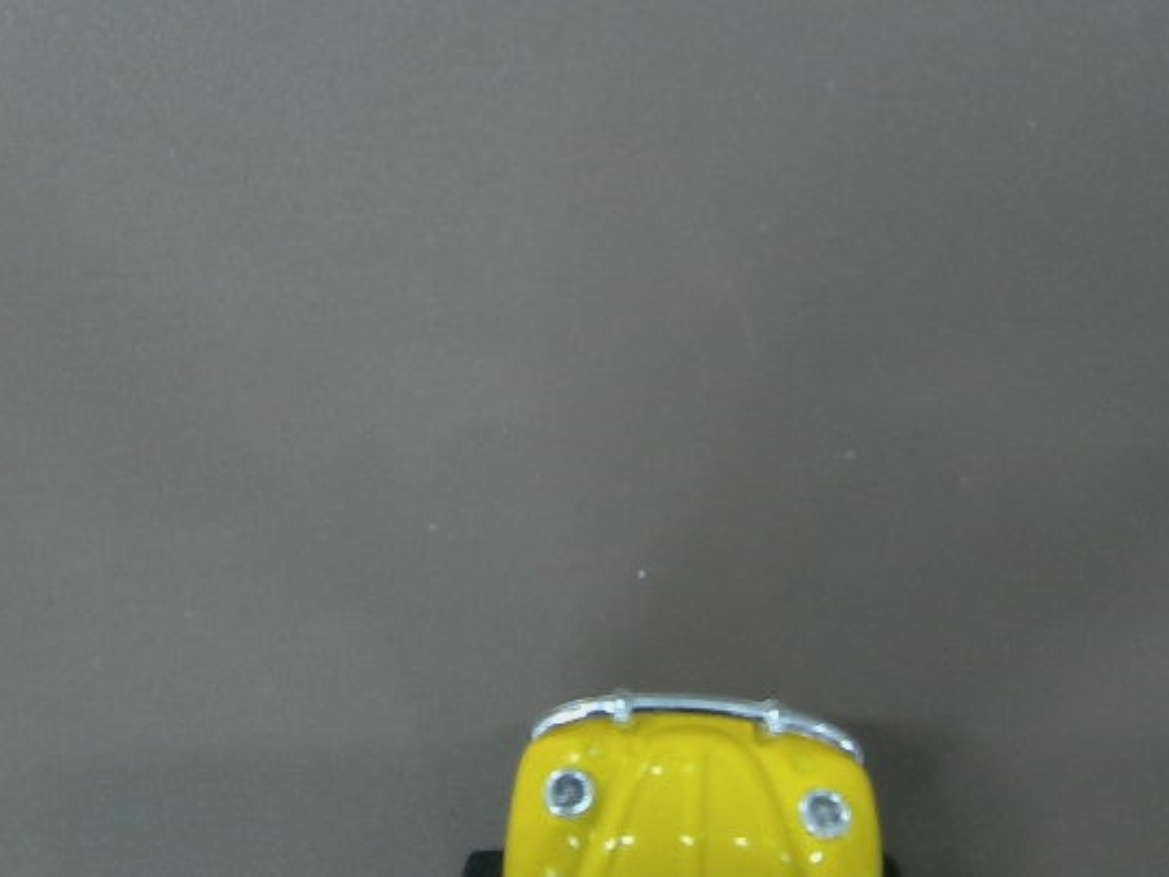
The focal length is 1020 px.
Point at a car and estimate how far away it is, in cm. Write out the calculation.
Position in the image: (637, 783)
Edge pixels: (516, 783), (869, 783)
Size in pixels = 869 - 516 = 353 px
Real size ≈ 4.5 cm
Depth = focal length · real size / size in pixels = 1020 · 4.5 / 353 = 13.0 cm
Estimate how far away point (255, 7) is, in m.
0.164
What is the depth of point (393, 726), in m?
0.172
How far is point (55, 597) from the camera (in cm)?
17.2
